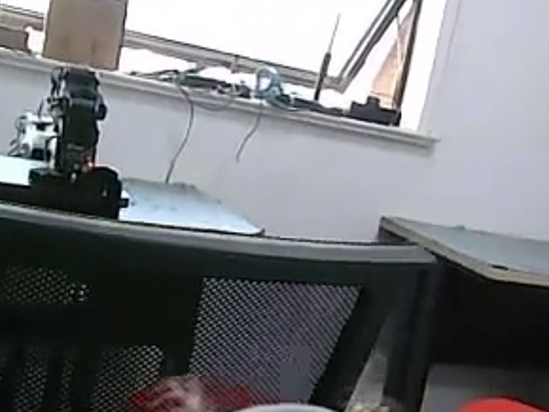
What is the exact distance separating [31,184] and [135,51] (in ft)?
4.225

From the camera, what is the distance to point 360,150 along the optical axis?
244.1 cm

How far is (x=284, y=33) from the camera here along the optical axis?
8.366ft

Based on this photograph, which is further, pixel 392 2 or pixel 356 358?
pixel 392 2

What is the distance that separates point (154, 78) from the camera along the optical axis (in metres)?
2.217

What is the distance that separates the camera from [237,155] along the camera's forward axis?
7.550 feet

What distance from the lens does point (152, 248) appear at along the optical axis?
19.76 inches

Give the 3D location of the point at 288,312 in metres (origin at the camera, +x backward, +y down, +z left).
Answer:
(-0.600, 0.076, -0.010)

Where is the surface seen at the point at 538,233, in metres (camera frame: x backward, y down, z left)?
(-2.772, 0.090, -0.867)

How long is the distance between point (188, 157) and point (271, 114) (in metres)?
0.254

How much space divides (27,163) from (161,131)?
82.2 cm

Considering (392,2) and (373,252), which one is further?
(392,2)

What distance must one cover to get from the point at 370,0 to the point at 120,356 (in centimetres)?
218.5

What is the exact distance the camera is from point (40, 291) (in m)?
0.528

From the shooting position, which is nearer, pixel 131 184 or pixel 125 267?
pixel 125 267

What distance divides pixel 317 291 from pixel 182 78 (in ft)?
5.625

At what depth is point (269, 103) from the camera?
230.6 cm

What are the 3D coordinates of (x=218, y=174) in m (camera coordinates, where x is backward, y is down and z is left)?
(-2.286, -0.082, 0.148)

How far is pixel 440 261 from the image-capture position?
2371 millimetres

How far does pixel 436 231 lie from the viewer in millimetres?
2473

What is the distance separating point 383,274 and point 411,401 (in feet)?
6.219
